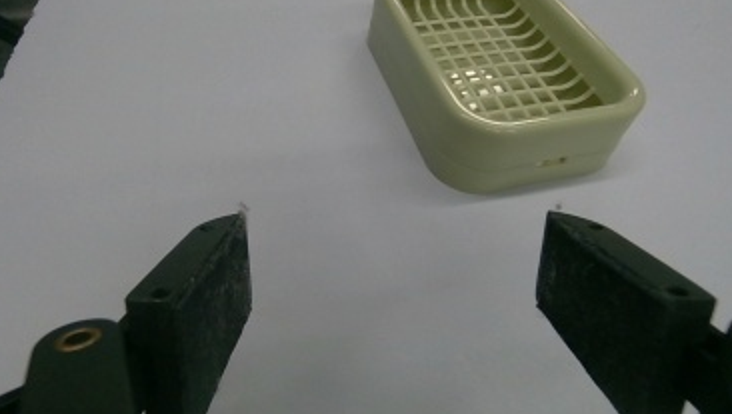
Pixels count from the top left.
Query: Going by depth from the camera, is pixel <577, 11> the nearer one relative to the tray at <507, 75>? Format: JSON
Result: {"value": false}
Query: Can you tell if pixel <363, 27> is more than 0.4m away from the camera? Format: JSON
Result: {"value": false}
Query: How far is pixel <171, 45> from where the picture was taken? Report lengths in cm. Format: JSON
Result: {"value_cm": 22.1}
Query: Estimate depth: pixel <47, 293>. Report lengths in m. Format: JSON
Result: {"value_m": 0.138}
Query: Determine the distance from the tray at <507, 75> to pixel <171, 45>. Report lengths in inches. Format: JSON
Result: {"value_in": 6.6}
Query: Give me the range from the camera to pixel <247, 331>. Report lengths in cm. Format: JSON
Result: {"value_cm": 13.7}
